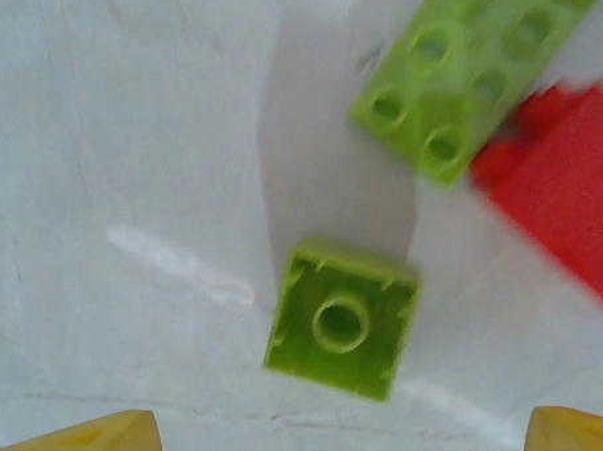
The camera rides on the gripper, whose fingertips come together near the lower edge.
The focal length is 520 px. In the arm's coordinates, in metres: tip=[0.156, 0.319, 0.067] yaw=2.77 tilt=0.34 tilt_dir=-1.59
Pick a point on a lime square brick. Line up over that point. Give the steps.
Lime square brick: pixel (343, 318)
Spot straight below the gripper: (357, 368)
Gap right in the picture ≈ -0.003 m
Gap up in the picture ≈ 0.012 m
Picture right, in the arm's axes = (cos(yaw), sin(yaw)) = (cos(2.77), sin(2.77)) = (-0.932, 0.363)
Picture up, in the arm's axes = (-sin(yaw), cos(yaw)) = (-0.363, -0.932)
Move = gap right × picture right + gap up × picture up = -0.003 × (-0.932, 0.363) + 0.012 × (-0.363, -0.932) = (-0.002, -0.012) m
Target = tip + move = (0.156, 0.319) + (-0.002, -0.012) = (0.154, 0.307) m
Distance to move = √((-0.002)² + (-0.012)²) = 0.012 m
Lined up already (within 0.02 m)? 0.012 < 0.02, so yes
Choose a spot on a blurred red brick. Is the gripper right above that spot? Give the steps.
Blurred red brick: pixel (602, 198)
Spot straight below the gripper: (357, 368)
Gap right in the picture ≈ 0.050 m
Gap up in the picture ≈ 0.041 m
Picture right, in the arm's axes = (cos(yaw), sin(yaw)) = (cos(2.77), sin(2.77)) = (-0.932, 0.363)
Picture up, in the arm's axes = (-sin(yaw), cos(yaw)) = (-0.363, -0.932)
Move = gap right × picture right + gap up × picture up = 0.050 × (-0.932, 0.363) + 0.041 × (-0.363, -0.932) = (-0.061, -0.020) m
Target = tip + move = (0.156, 0.319) + (-0.061, -0.020) = (0.095, 0.299) m
Distance to move = √((-0.061)² + (-0.020)²) = 0.064 m
Lined up (within 0.02 m)? 0.064 ≥ 0.02, so no
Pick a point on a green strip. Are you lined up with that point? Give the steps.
Green strip: pixel (498, 41)
Spot straight below the gripper: (357, 368)
Gap right in the picture ≈ 0.033 m
Gap up in the picture ≈ 0.075 m
Picture right, in the arm's axes = (cos(yaw), sin(yaw)) = (cos(2.77), sin(2.77)) = (-0.932, 0.363)
Picture up, in the arm's axes = (-sin(yaw), cos(yaw)) = (-0.363, -0.932)
Move = gap right × picture right + gap up × picture up = 0.033 × (-0.932, 0.363) + 0.075 × (-0.363, -0.932) = (-0.058, -0.058) m
Target = tip + move = (0.156, 0.319) + (-0.058, -0.058) = (0.098, 0.261) m
Distance to move = √((-0.058)² + (-0.058)²) = 0.082 m
Lined up (within 0.02 m)? 0.082 ≥ 0.02, so no
